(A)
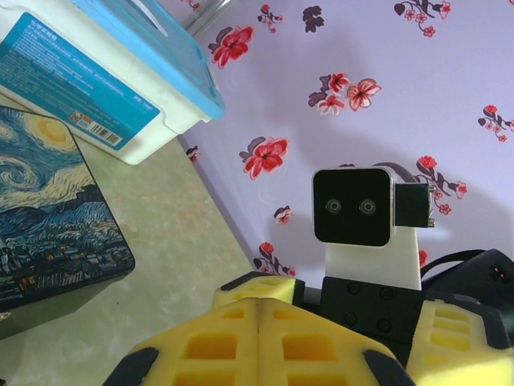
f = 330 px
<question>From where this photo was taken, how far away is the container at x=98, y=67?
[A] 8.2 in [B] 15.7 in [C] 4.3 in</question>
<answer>[B]</answer>
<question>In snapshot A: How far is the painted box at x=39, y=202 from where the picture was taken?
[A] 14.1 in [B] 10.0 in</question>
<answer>[B]</answer>
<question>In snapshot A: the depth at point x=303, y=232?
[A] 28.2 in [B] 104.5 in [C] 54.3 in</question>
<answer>[A]</answer>
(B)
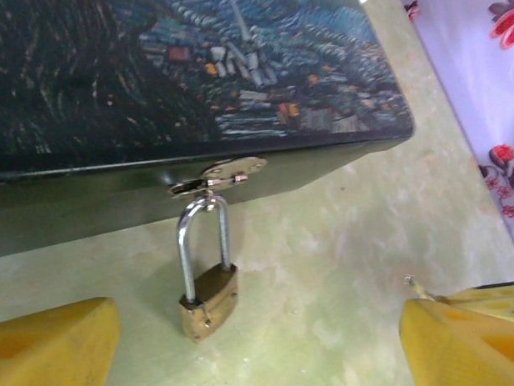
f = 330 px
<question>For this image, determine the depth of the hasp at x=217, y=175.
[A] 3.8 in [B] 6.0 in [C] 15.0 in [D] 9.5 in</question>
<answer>[A]</answer>
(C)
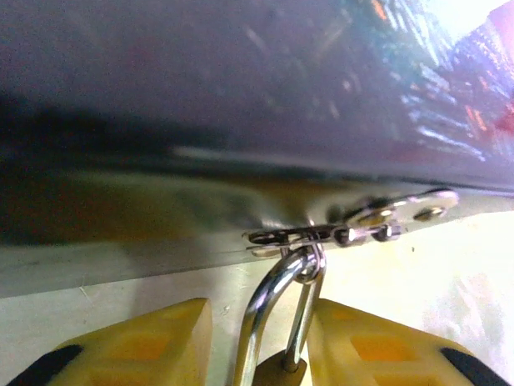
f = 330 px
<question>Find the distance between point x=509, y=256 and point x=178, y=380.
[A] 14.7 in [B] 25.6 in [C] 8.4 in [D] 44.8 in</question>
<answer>[A]</answer>
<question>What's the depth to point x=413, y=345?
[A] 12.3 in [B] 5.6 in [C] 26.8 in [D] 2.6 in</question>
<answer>[D]</answer>
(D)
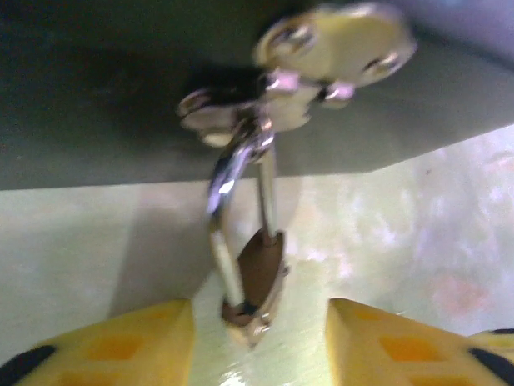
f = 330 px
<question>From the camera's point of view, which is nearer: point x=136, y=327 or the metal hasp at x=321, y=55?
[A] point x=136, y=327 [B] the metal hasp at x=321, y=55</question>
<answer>[B]</answer>
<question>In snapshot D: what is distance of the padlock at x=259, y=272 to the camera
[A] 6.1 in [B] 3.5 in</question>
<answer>[B]</answer>
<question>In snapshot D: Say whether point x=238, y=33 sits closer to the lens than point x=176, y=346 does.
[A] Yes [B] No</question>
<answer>[A]</answer>
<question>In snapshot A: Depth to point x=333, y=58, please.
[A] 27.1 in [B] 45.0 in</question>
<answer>[A]</answer>
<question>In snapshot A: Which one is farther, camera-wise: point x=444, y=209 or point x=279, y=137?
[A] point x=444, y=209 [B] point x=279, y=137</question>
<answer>[B]</answer>
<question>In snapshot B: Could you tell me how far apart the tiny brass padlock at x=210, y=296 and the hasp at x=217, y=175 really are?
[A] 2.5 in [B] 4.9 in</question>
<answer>[A]</answer>
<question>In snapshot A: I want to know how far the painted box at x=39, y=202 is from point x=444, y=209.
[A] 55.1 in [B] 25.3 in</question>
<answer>[B]</answer>
